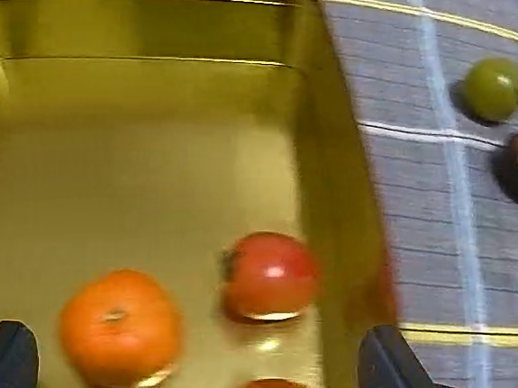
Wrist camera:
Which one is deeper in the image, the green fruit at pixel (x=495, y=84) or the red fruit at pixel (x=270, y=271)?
the green fruit
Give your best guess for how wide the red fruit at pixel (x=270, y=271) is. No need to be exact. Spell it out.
three centimetres
